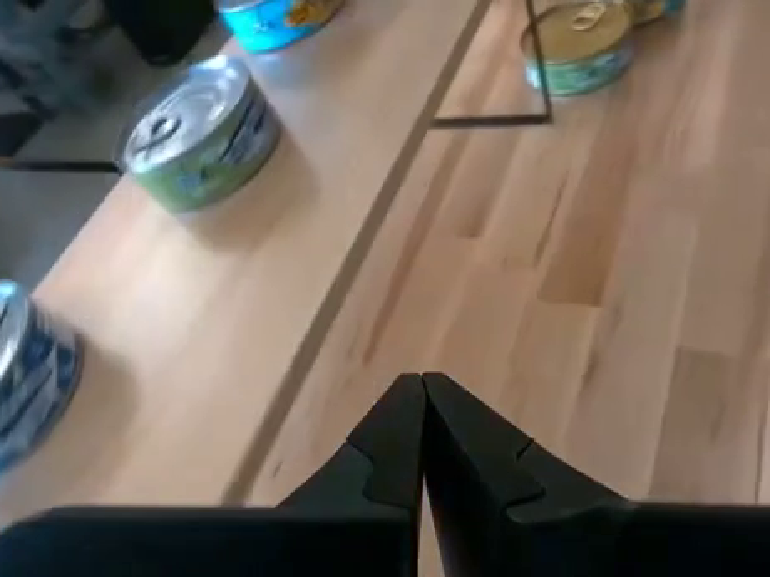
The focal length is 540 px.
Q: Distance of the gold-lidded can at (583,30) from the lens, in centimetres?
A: Looks like 42.6 centimetres.
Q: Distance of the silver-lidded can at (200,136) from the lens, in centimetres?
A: Looks like 26.2 centimetres.
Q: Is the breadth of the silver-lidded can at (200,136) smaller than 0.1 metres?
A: yes
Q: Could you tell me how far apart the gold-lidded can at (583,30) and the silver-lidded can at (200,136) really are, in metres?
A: I get 0.328 metres.
